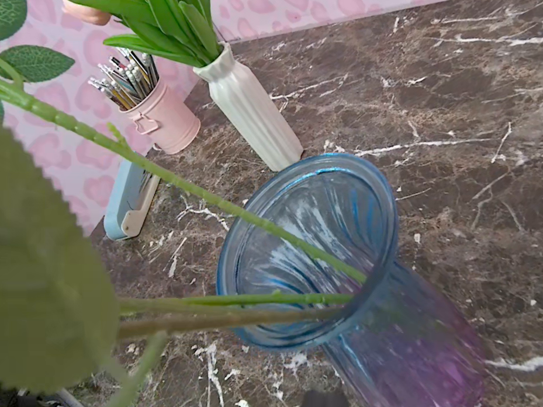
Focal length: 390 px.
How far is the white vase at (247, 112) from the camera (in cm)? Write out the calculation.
Physical span: about 6.0 cm
Endpoints: (232, 124), (269, 96)
Apparent span = sqrt((269 - 232)^2 + (124 - 96)^2) = 46 px
Distance = focal length * physical span / apparent span = 390 * 6.0 / 46 = 50.9 cm
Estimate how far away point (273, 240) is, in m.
0.223
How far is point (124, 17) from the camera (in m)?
0.395
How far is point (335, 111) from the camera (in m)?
0.608
